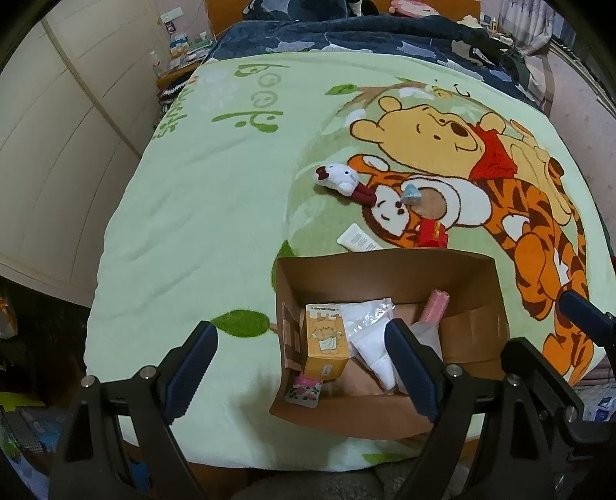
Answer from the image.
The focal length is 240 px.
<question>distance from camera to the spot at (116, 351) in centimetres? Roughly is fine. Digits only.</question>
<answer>33</answer>
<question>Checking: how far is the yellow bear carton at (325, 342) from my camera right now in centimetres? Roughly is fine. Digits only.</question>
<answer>24</answer>
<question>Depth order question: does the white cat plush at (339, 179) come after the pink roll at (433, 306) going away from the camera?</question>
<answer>yep</answer>
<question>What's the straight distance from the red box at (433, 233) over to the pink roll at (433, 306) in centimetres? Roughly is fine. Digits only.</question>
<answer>11</answer>
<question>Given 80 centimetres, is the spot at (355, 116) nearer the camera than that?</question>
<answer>yep</answer>
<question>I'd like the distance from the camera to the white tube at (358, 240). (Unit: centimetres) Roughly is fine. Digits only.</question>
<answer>37</answer>
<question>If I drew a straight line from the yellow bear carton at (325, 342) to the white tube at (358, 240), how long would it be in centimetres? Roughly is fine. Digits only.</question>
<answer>19</answer>
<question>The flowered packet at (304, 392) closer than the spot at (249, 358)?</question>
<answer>yep</answer>
